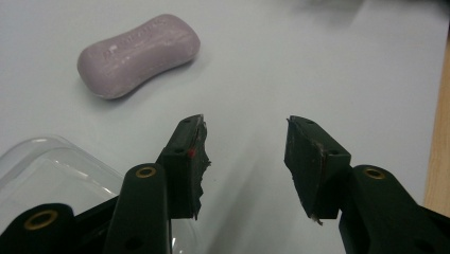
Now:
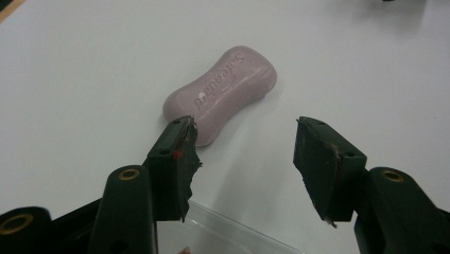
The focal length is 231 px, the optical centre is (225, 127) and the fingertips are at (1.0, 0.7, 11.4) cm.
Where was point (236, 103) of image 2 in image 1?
[149, 61]
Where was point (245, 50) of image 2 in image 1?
[171, 16]
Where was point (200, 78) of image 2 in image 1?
[119, 35]
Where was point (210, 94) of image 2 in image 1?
[122, 48]
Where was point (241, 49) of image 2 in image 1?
[167, 15]
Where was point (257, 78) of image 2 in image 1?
[174, 41]
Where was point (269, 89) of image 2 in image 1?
[188, 55]
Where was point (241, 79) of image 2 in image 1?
[157, 39]
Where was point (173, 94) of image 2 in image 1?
[89, 47]
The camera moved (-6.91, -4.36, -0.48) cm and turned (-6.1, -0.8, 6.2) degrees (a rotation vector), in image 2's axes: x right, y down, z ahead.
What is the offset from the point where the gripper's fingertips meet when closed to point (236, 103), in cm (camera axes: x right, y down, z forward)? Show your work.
Same point in image 1: (149, 61)
Lens distortion: small
With the camera's turn undone = (149, 61) rotated by (6.1, 0.8, -6.2) degrees = (142, 43)
Disparity in x = 142 - 236 = -94 px
Pixels from centre = 142 - 225 = -83 px
Depth = (focal length * move right - pixels from centre * move ahead) / disparity = (231 * (-6.91) - (-83) * (-0.48)) / (-94) = (-1596.21 - 39.84) / (-94) = -1636.05 / (-94) = 17.4 cm
Right of the camera = (x - centre x) * depth / focal length = (236 - 225) * 17.4 / 231 = 0.8 cm
Down from the camera = (y - centre y) * depth / focal length = (103 - 127) * 17.4 / 231 = -1.8 cm
Offset = (right, down, depth) - fingertips = (0.8, -1.8, 17.4) - (1.0, 0.7, 11.4) = (-0.2, -2.5, 6.0) cm
Is that point where the fingertips would close? no
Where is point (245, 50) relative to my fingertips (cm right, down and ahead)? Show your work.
Same point in image 1: (171, 16)
Lens distortion: small
With the camera's turn undone = (171, 16) rotated by (6.1, 0.8, -6.2) degrees = (158, -9)
Disparity in x = 158 - 245 = -87 px
Pixels from centre = 158 - 225 = -67 px
Depth = (focal length * move right - pixels from centre * move ahead) / disparity = (231 * (-6.91) - (-67) * (-0.48)) / (-87) = (-1596.21 - 32.16) / (-87) = -1628.37 / (-87) = 18.7 cm
Right of the camera = (x - centre x) * depth / focal length = (245 - 225) * 18.7 / 231 = 1.6 cm
Down from the camera = (y - centre y) * depth / focal length = (50 - 127) * 18.7 / 231 = -6.2 cm
Offset = (right, down, depth) - fingertips = (1.6, -6.2, 18.7) - (1.0, 0.7, 11.4) = (0.6, -6.9, 7.3) cm
Is that point where the fingertips would close? no
